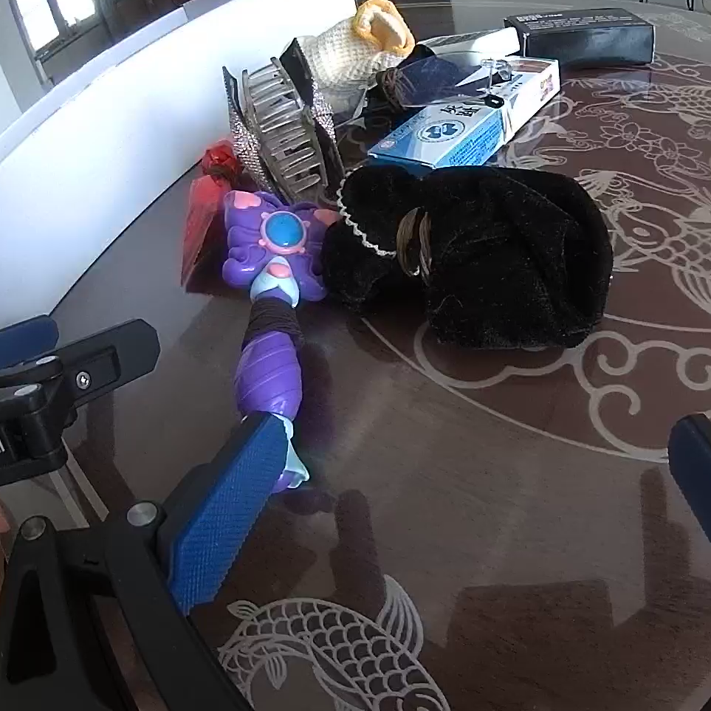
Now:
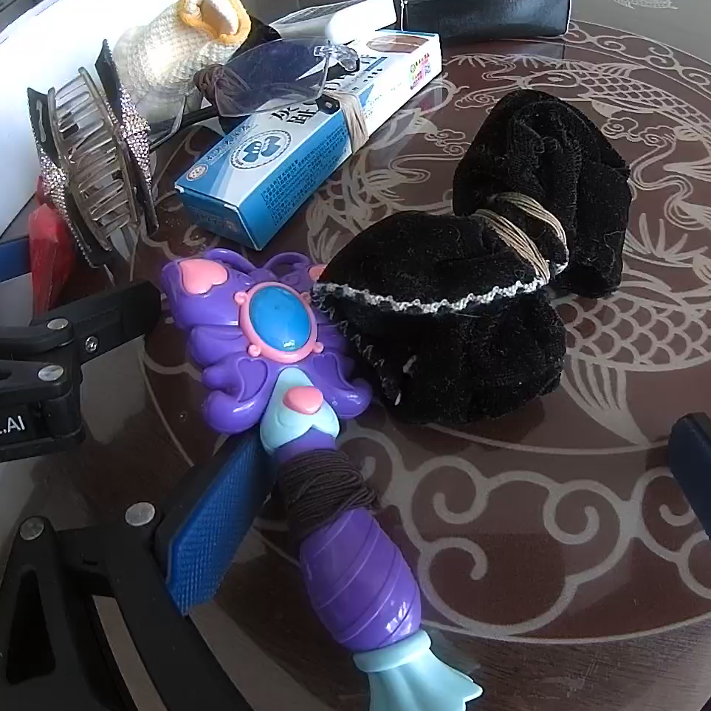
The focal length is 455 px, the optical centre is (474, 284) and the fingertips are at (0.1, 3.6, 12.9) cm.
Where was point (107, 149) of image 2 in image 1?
[298, 124]
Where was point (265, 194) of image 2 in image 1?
[451, 160]
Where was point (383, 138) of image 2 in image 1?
[525, 135]
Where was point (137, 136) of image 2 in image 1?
[326, 117]
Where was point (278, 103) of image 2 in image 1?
[444, 102]
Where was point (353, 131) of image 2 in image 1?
[505, 126]
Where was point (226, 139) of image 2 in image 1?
[407, 123]
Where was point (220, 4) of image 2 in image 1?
[392, 22]
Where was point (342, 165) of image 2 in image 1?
[497, 151]
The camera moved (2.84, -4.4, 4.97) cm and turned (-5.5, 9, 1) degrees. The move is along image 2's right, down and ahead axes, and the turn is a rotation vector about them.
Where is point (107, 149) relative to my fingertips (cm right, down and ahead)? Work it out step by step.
Match in image 1: (298, 124)
Lens distortion: too large to triangulate
Estimated depth ≈ 13.7 cm
Right of the camera ≈ -15.3 cm
Down from the camera ≈ -5.6 cm
From the fingertips = (right, down, depth) − fingertips = (-15.3, -5.6, 13.7) − (0.1, 3.6, 12.9) = (-15.4, -9.2, 0.8) cm
Between the fingers? no
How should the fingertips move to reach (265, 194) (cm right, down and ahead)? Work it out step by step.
Match in image 1: (451, 160)
Lens distortion: too large to triangulate
Estimated depth ≈ 14.1 cm
Right of the camera ≈ -7.1 cm
Down from the camera ≈ -3.1 cm
From the fingertips = (right, down, depth) − fingertips = (-7.1, -3.1, 14.1) − (0.1, 3.6, 12.9) = (-7.2, -6.7, 1.2) cm
Between the fingers? no
